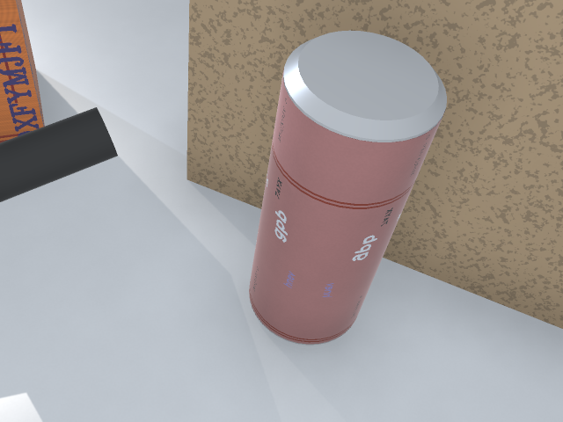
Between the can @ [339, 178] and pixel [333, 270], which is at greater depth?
pixel [333, 270]
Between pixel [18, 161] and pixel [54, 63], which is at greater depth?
pixel [54, 63]
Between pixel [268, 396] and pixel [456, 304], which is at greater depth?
pixel [456, 304]
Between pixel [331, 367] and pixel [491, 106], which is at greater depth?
pixel [331, 367]
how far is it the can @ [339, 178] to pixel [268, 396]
11.5 cm
